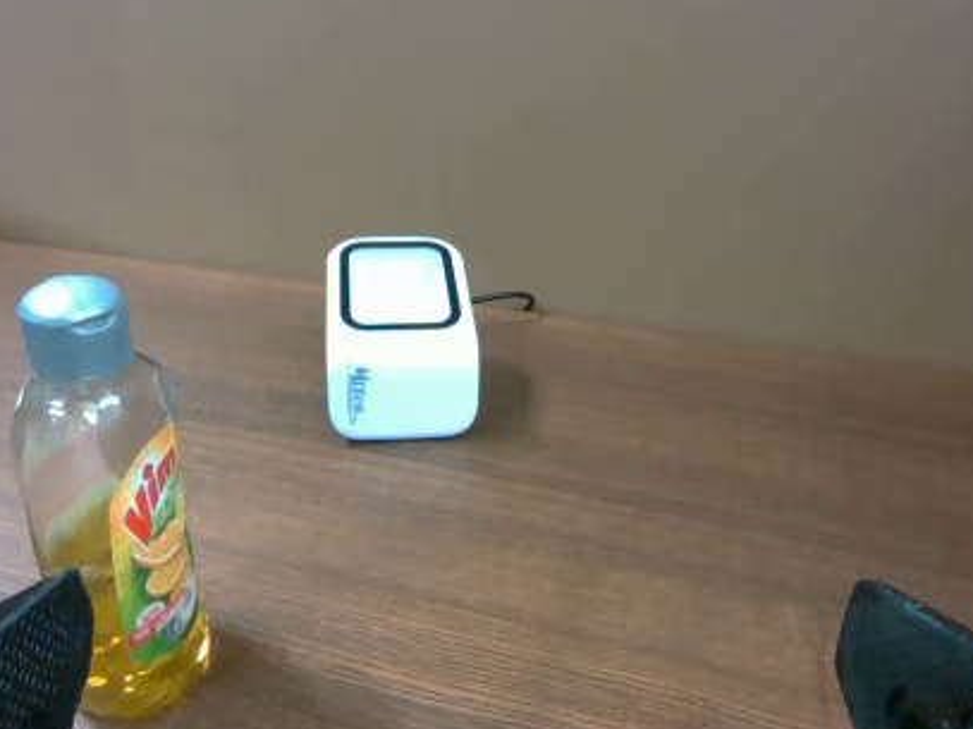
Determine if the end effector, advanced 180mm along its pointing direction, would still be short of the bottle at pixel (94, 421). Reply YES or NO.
NO
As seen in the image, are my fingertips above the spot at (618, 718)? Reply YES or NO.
YES.
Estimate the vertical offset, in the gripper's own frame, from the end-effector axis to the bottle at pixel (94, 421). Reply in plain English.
It's 55mm down.
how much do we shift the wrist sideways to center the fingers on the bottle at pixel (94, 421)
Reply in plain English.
Maybe 118mm left.
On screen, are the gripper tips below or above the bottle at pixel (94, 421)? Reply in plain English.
The gripper tips appear below the bottle at pixel (94, 421) in the picture.
